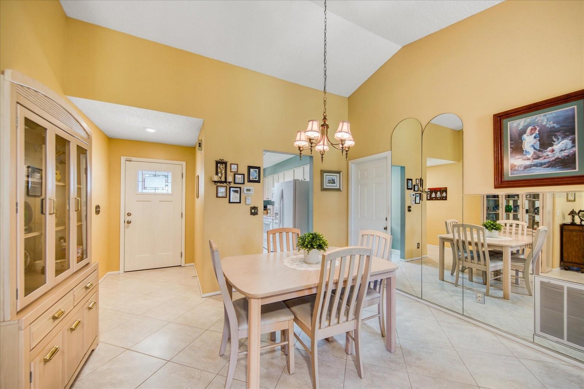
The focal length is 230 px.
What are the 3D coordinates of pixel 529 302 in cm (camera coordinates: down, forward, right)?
(98, 208, 215)

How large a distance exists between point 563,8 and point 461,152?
4.35 ft

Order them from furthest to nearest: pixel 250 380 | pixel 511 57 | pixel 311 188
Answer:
pixel 311 188, pixel 511 57, pixel 250 380

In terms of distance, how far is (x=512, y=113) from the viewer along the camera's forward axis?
2.20m

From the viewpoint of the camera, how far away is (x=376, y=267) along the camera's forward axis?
196cm

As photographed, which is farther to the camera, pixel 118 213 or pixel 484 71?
pixel 118 213

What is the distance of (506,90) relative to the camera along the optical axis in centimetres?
226

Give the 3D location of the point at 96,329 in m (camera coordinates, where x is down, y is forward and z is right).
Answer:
(1.16, 1.97, -1.67)

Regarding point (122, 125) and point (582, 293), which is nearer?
point (582, 293)

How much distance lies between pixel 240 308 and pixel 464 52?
3469 mm

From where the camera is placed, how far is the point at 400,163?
3287 millimetres

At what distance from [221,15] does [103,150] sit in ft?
8.90

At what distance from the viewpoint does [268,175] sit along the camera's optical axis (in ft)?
26.1

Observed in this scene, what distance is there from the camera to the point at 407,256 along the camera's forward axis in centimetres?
322

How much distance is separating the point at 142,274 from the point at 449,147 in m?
4.94

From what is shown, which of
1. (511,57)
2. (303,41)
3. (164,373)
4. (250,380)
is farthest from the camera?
(303,41)

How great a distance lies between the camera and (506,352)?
1.97m

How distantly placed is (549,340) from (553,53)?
2.45 metres

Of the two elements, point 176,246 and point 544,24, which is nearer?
point 544,24

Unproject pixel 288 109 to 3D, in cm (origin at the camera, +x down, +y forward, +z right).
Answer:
(-137, 370, -5)

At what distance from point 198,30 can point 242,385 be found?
3.52m

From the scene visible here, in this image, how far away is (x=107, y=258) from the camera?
3803 millimetres

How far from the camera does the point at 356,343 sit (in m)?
1.69
